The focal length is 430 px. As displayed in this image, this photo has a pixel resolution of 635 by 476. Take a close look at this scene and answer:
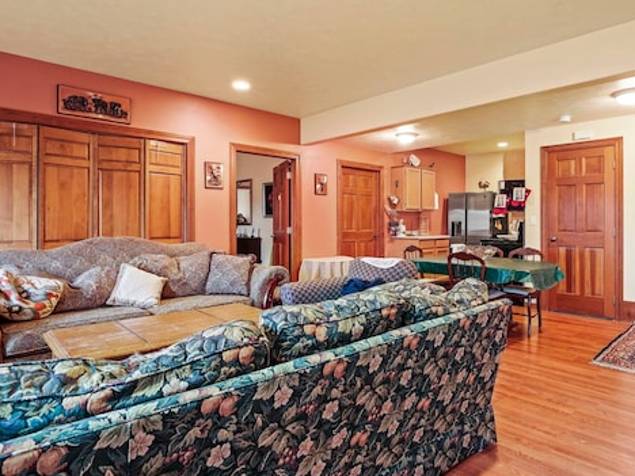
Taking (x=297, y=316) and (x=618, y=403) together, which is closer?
(x=297, y=316)

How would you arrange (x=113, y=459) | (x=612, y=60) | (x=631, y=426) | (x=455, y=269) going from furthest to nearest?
(x=455, y=269), (x=612, y=60), (x=631, y=426), (x=113, y=459)

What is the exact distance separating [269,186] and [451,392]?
622 cm

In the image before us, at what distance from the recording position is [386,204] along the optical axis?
6.93 meters

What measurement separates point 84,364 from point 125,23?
2803mm

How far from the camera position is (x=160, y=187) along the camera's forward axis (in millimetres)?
4670

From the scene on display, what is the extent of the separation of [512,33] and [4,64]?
4.06 meters

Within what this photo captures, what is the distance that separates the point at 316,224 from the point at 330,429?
4.53 meters

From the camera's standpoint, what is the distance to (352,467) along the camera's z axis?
158 cm

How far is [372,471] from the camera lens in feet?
5.46

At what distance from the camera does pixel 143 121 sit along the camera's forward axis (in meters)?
4.52

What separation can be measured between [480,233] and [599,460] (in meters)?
5.69

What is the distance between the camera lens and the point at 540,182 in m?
5.38

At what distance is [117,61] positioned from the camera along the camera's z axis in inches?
154

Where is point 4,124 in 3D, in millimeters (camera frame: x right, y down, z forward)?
(-2593, -956, 3884)

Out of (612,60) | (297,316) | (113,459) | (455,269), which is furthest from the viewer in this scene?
(455,269)

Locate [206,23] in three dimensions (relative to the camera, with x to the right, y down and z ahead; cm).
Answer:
(-76, -150, 309)

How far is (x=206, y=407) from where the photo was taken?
1.15 meters

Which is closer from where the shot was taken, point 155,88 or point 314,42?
point 314,42

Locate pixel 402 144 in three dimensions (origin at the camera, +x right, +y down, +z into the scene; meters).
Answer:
(1.28, -1.40, 6.27)

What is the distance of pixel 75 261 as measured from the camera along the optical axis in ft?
12.6

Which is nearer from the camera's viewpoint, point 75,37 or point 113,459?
point 113,459

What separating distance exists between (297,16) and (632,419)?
130 inches
